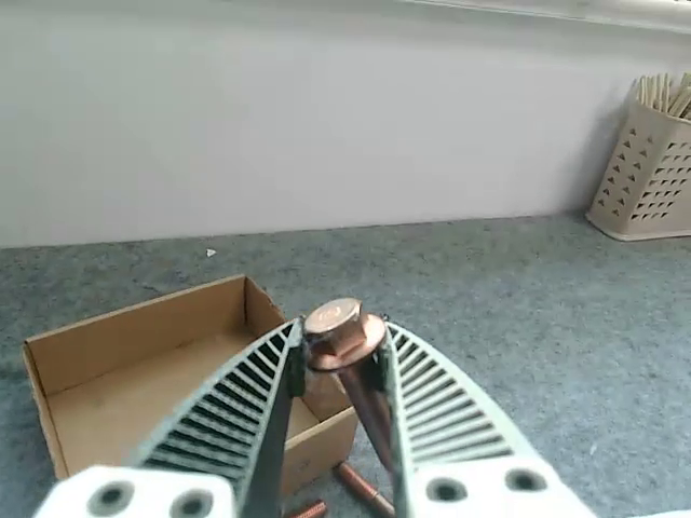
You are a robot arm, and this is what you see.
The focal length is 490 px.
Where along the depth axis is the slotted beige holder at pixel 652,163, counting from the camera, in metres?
0.59 metres

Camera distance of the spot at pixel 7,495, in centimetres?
27 centimetres

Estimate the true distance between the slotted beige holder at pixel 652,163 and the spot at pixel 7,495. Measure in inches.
27 inches

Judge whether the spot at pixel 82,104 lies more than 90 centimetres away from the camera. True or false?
False

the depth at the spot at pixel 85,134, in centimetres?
42 centimetres

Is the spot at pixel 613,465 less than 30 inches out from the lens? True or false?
True

